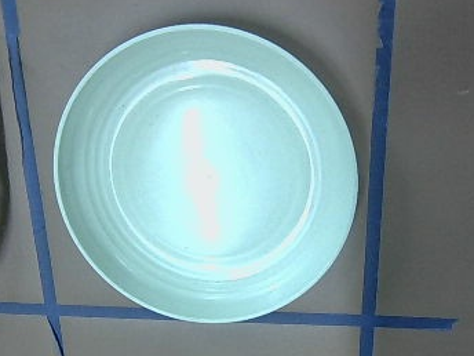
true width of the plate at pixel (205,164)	19.5 centimetres.
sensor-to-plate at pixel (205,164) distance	42.6 centimetres.
